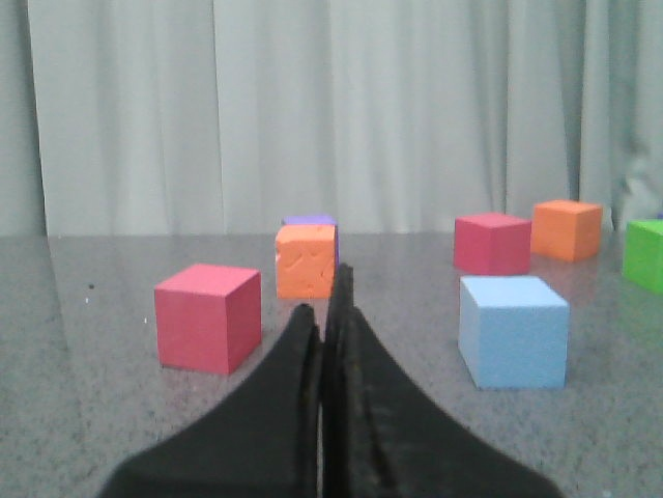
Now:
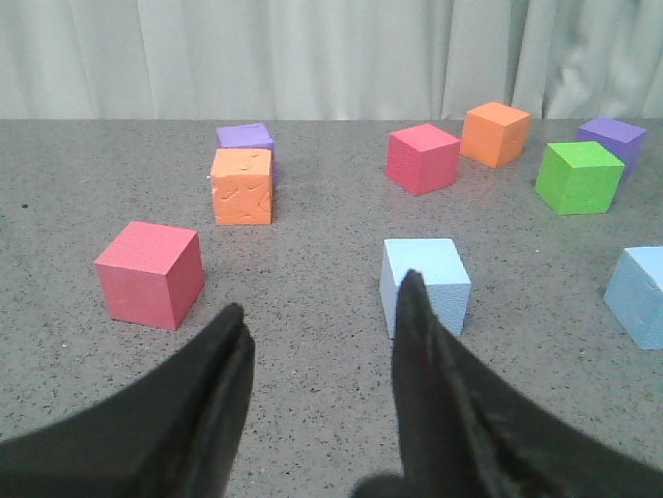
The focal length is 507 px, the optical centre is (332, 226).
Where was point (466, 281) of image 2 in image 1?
[564, 304]
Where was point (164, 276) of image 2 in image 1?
[223, 299]
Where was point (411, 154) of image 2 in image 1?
[480, 232]
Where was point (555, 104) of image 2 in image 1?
[626, 216]
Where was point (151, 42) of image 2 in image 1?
[228, 162]
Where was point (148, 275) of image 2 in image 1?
[208, 299]
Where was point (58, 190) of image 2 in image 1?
[125, 277]
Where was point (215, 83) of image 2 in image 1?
[282, 198]
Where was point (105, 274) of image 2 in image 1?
[162, 301]
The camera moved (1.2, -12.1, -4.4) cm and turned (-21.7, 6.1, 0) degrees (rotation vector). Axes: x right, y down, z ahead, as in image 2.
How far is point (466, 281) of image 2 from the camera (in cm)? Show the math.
In image 1: (564, 304)
Lens distortion: small
Corrected for the turn = (564, 304) rotated by (21.7, -6.1, 0) degrees = (504, 110)
Shift in y = 110 - 281 = -171 px
Pixels from centre = 110 - 226 = -116 px
Depth = (focal length × move down - pixels from centre × move ahead) / shift = (507 × (-12.1) - (-116) × (-4.4)) / (-171) = (-6134.7 - 510.4) / (-171) = -6645.1 / (-171) = 38.9 cm
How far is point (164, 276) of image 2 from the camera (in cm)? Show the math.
In image 1: (223, 299)
Lens distortion: small
Corrected for the turn = (223, 299) rotated by (21.7, -6.1, 0) degrees = (162, 103)
Shift in y = 103 - 276 = -173 px
Pixels from centre = 103 - 226 = -123 px
Depth = (focal length × move down - pixels from centre × move ahead) / shift = (507 × (-12.1) - (-123) × (-4.4)) / (-173) = (-6134.7 - 541.2) / (-173) = -6675.9 / (-173) = 38.6 cm
